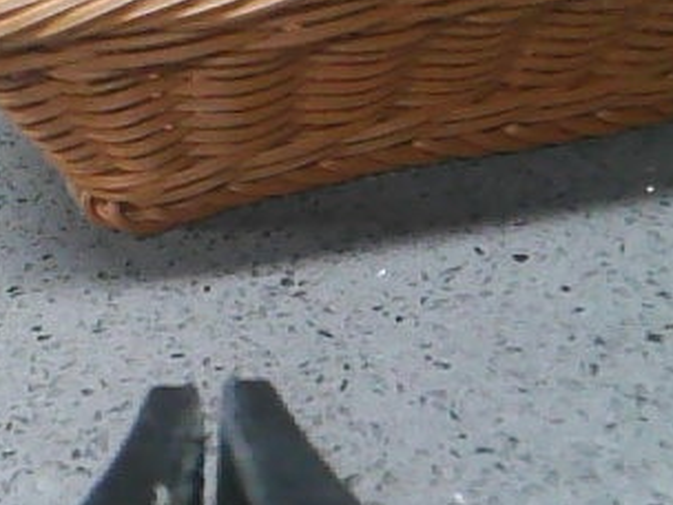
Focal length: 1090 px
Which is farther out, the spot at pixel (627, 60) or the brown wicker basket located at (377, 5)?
spot at pixel (627, 60)
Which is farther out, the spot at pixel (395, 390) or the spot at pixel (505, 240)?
spot at pixel (505, 240)
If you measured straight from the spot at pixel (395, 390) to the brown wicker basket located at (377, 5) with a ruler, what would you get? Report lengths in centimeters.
6.4
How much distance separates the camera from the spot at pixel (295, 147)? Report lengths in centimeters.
21.4
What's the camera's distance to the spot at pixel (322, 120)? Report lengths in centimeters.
21.0
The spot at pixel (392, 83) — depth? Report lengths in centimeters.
20.5
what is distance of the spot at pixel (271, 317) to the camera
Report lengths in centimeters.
20.1
